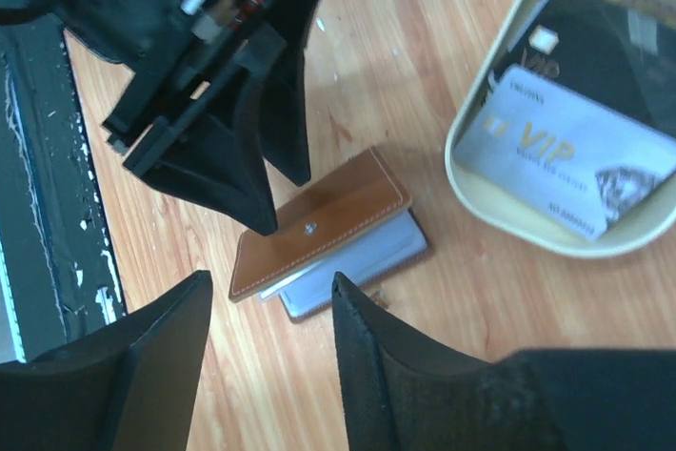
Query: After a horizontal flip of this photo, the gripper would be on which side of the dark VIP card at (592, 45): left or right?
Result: Right.
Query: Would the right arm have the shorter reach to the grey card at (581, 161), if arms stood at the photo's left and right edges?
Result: Yes.
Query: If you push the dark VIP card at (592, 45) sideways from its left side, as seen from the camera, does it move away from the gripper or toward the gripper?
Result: Away from the gripper.
